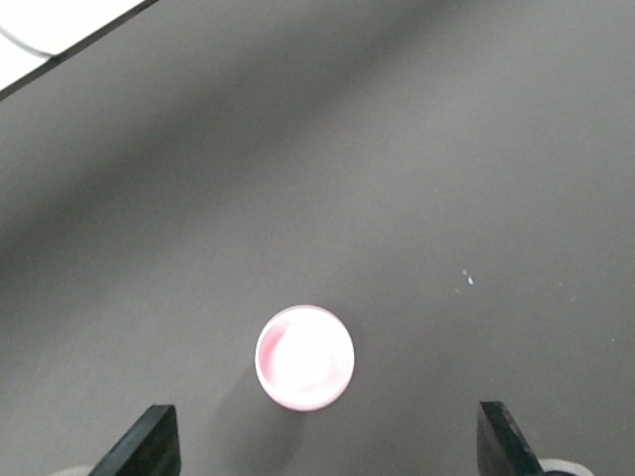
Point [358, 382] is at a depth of 483 mm.
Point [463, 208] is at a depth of 552 mm.
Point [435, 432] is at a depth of 484 mm.
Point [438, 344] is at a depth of 508 mm.
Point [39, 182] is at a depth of 475 mm.
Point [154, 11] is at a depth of 540 mm.
